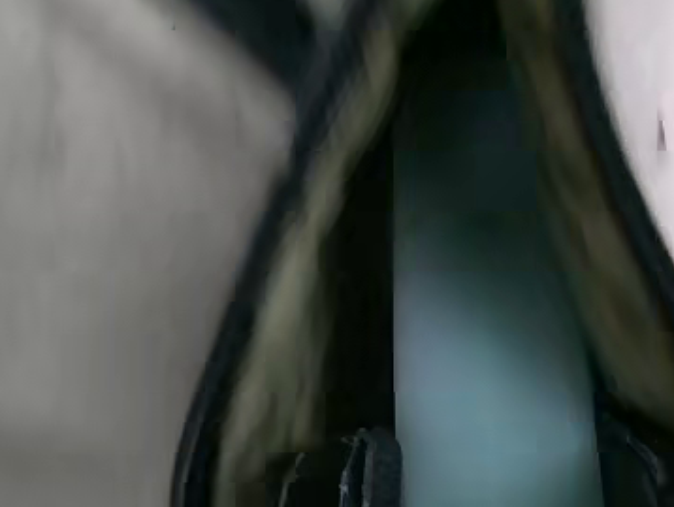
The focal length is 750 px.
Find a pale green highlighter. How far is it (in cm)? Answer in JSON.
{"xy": [492, 455], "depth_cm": 8.9}
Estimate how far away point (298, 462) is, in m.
0.079
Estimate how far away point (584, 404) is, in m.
0.090
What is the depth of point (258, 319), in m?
0.088
